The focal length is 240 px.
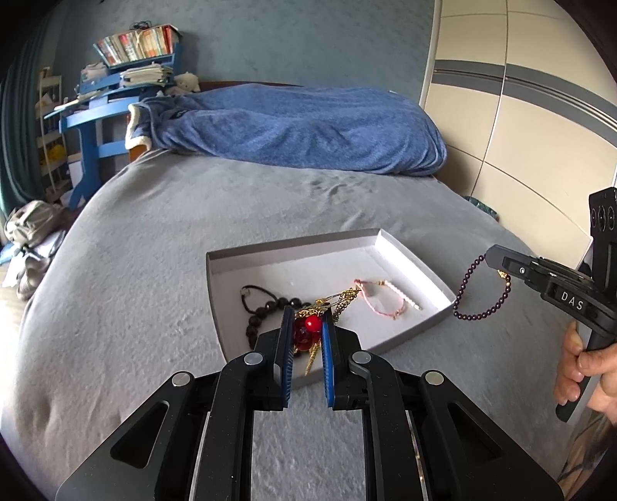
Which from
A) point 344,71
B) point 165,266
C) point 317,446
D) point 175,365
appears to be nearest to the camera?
point 317,446

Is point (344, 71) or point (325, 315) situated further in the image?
point (344, 71)

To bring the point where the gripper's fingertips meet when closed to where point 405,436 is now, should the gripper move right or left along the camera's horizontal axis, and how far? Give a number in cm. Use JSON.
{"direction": "right", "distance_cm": 2.5}

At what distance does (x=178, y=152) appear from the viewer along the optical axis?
29.29 inches

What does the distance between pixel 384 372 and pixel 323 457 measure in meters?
0.15

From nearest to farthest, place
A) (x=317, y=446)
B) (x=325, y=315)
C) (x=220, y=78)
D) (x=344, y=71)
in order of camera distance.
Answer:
(x=325, y=315) → (x=317, y=446) → (x=220, y=78) → (x=344, y=71)

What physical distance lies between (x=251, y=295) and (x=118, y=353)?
181mm

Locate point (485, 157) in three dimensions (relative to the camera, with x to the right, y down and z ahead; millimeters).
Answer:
(1150, -634, 1137)

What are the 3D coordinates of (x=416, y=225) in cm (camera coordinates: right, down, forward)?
(26.5, -7.4, 54.3)

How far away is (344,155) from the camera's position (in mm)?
877

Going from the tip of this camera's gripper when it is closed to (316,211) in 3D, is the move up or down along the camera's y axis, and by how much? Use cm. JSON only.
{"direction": "up", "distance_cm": 12.8}

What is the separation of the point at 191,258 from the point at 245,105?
36.04 inches

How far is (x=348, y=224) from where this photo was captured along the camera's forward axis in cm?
48.8

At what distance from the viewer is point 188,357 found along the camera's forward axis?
20.2 centimetres

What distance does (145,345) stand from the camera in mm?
198

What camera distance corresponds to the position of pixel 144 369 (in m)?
0.17

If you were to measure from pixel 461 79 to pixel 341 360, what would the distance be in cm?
205.0

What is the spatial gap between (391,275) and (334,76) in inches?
66.34

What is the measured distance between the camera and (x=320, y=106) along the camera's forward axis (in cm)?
93.8

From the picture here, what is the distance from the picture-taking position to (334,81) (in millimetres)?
1403

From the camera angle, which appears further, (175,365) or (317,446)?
(175,365)

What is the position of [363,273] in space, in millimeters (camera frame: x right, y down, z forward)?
(82, 28, 352)

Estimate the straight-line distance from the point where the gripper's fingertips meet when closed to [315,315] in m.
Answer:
0.008

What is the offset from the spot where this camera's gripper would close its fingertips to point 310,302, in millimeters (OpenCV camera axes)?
(2, 24, 162)

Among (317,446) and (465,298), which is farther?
(465,298)

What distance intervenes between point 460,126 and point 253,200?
165.6 centimetres

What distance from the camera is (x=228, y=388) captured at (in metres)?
0.06
